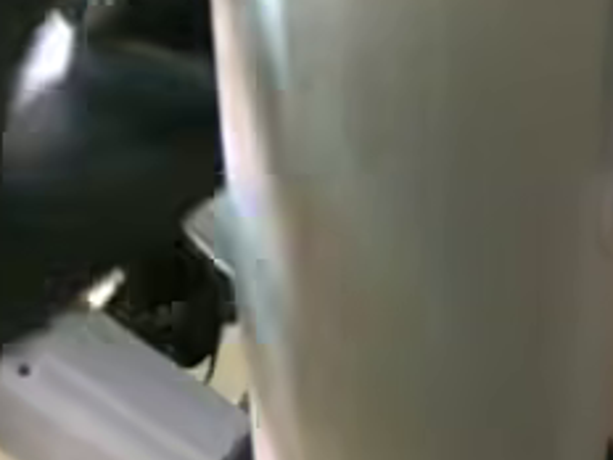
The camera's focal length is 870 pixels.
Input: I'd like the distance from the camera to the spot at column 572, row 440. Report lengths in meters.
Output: 0.063 m
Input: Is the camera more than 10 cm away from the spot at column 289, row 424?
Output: no
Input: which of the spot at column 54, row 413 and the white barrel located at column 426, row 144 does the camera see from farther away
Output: the spot at column 54, row 413
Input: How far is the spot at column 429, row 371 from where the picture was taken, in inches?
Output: 2.3 in
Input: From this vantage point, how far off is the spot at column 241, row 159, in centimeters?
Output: 6.1 cm
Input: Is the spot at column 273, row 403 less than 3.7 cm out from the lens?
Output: no
